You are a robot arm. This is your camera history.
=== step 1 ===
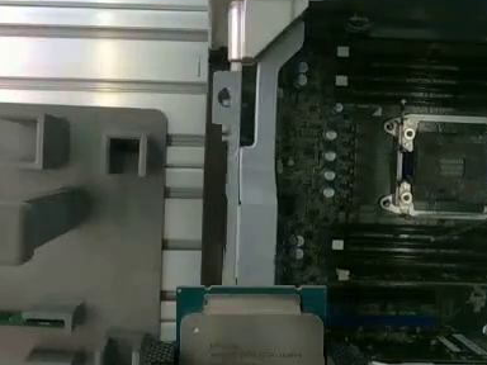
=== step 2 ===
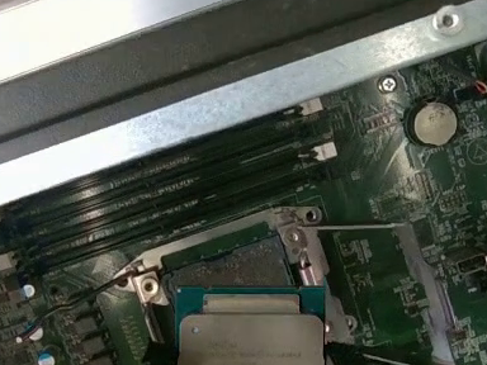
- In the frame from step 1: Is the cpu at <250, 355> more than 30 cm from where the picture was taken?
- no
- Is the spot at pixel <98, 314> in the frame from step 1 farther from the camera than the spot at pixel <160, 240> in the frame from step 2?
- yes
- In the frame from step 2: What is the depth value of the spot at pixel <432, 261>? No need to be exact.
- about 25 cm
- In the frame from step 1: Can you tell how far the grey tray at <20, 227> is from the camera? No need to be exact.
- about 23 cm
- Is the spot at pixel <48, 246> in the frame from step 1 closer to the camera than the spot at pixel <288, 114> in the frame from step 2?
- no
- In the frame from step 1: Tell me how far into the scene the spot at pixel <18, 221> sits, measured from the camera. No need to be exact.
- about 23 cm
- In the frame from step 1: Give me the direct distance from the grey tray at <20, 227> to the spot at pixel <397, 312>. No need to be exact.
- about 28 cm
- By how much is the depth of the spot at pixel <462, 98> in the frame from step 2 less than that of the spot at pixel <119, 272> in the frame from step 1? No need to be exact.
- 14 cm
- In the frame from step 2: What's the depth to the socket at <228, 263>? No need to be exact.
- about 24 cm
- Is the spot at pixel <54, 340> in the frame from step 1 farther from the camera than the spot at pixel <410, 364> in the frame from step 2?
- yes
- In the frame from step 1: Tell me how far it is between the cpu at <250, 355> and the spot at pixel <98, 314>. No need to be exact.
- about 26 cm
